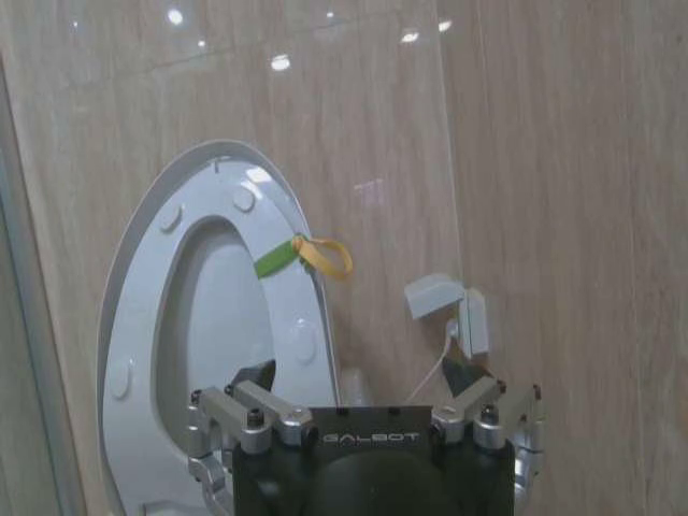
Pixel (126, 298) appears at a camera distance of 567 millimetres.
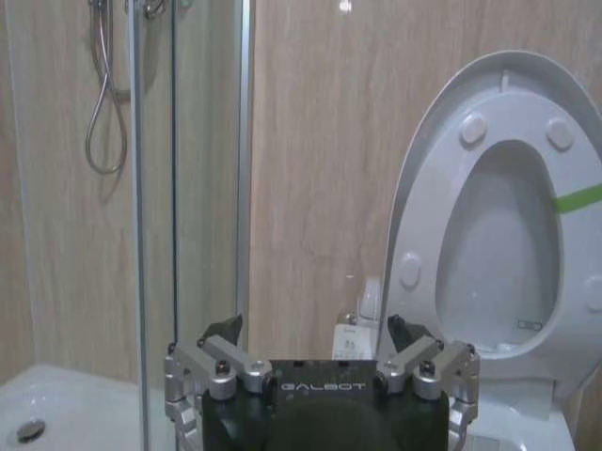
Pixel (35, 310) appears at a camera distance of 1152 millimetres.
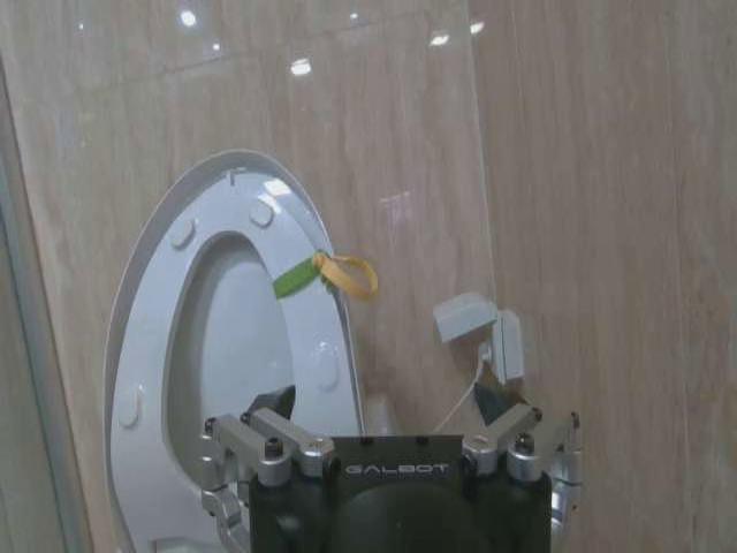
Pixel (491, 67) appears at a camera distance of 717 millimetres.
